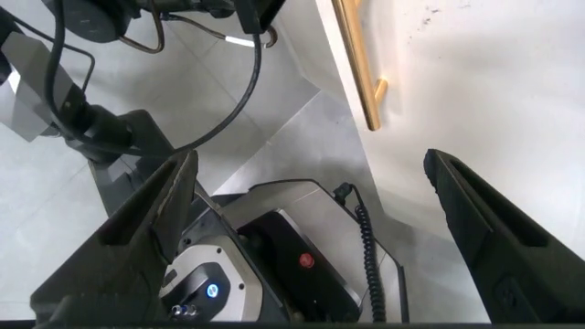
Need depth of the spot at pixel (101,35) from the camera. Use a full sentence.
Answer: From the lens, the spot at pixel (101,35) is about 38.8 cm away.
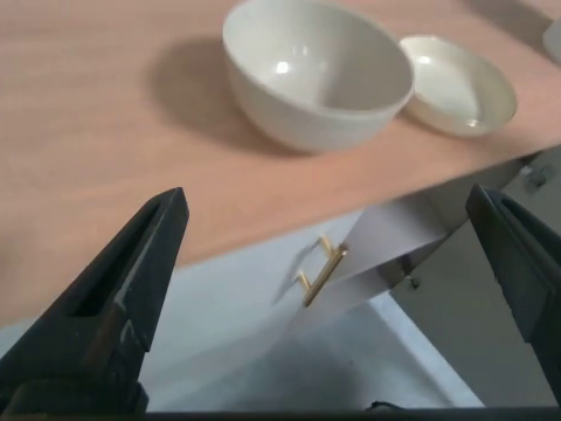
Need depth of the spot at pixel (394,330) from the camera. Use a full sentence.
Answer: From the lens, the spot at pixel (394,330) is about 105.9 cm away.
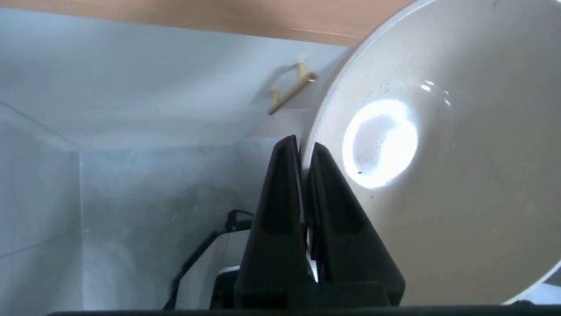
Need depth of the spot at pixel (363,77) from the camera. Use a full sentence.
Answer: From the lens, the spot at pixel (363,77) is about 13.4 cm away.
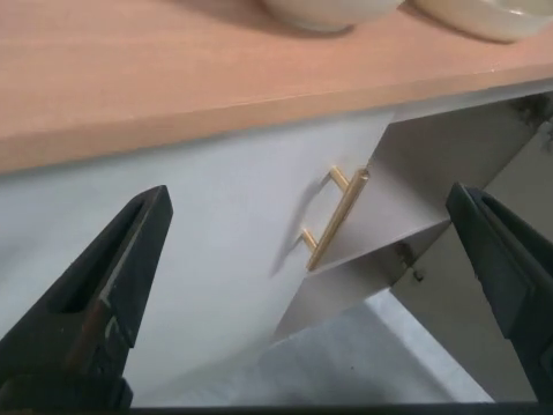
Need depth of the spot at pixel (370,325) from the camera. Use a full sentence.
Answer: From the lens, the spot at pixel (370,325) is about 95.9 cm away.
